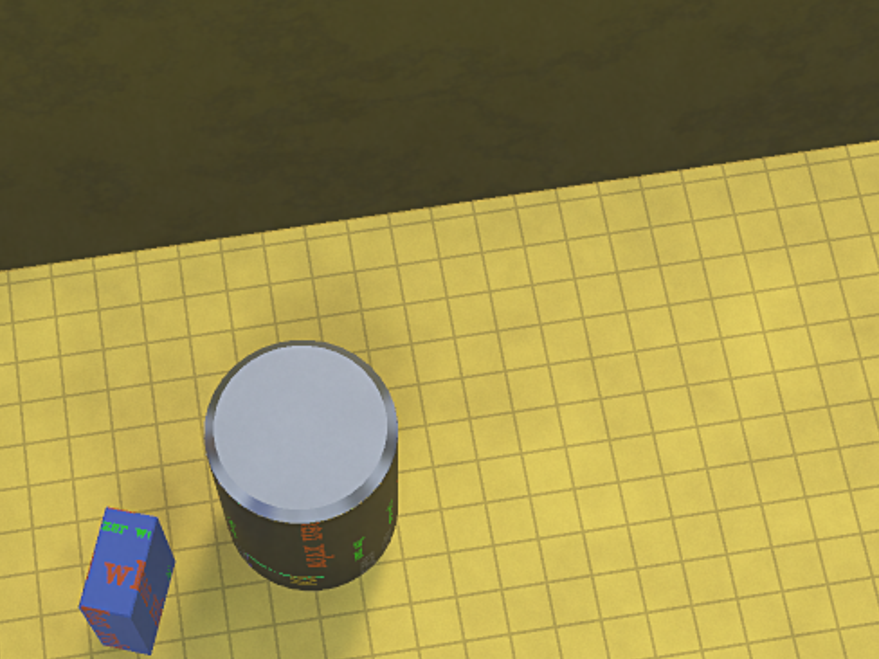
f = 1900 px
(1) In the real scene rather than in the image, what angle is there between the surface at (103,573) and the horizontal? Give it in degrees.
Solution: 0°.
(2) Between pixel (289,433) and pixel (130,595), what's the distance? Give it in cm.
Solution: 9.2 centimetres.
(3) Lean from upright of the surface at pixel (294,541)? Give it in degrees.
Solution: 0°.
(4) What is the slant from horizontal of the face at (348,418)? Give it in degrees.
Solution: 0°.
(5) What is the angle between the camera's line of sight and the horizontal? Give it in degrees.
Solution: 68°.
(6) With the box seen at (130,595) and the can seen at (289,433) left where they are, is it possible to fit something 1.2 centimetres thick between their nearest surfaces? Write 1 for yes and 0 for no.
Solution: 1
